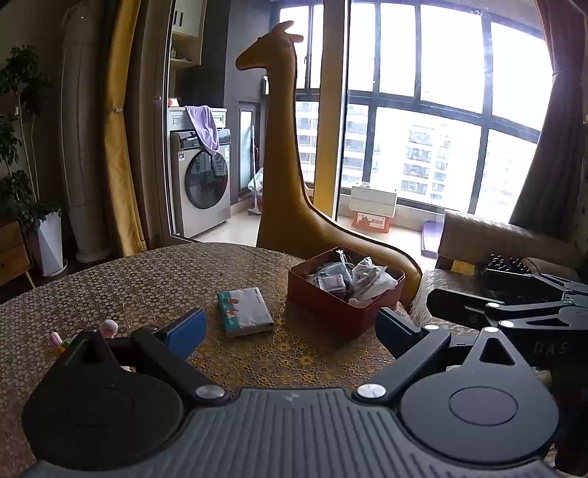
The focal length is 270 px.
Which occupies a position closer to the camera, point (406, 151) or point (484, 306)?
point (484, 306)

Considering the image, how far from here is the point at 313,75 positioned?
2373mm

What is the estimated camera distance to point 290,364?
15.61 inches

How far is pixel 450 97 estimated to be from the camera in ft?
6.25

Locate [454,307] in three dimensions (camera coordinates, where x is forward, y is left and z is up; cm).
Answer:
(14.0, -9.7, -3.8)

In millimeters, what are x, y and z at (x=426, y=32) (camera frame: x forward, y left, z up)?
(1717, -1234, 1923)

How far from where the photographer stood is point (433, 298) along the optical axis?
0.15 m

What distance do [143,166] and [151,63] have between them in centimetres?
66.2

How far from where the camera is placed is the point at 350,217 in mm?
2580

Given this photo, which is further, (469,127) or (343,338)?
(469,127)

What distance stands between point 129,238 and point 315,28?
2.58m

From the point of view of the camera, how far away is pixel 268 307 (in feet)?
1.75

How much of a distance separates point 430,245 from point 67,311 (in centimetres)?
228.1

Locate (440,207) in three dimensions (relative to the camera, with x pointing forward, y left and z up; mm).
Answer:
(2322, -1415, 342)

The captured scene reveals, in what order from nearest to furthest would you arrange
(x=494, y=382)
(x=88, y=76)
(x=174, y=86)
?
1. (x=494, y=382)
2. (x=88, y=76)
3. (x=174, y=86)

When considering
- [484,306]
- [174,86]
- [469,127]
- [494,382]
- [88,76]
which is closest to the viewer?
[494,382]

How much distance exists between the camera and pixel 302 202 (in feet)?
3.24

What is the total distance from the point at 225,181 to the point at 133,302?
1902mm

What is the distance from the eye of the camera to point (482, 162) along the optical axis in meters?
1.99

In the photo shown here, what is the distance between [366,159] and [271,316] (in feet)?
7.64

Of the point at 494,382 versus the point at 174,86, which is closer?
the point at 494,382

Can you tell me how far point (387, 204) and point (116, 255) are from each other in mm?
2165

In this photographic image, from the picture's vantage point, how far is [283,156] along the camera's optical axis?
932 millimetres
